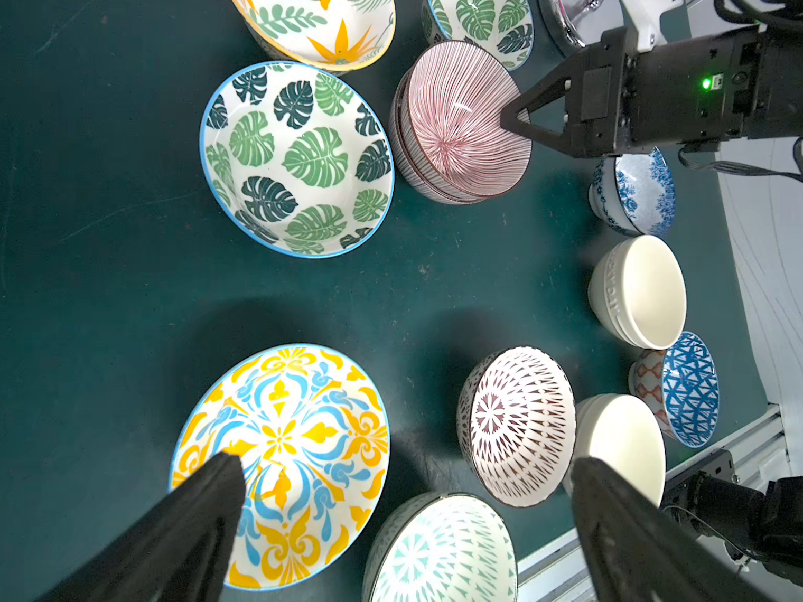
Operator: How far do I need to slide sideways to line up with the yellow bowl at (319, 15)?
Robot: Should be 2.8 inches to the left.
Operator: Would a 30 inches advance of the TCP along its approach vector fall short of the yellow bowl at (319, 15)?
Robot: no
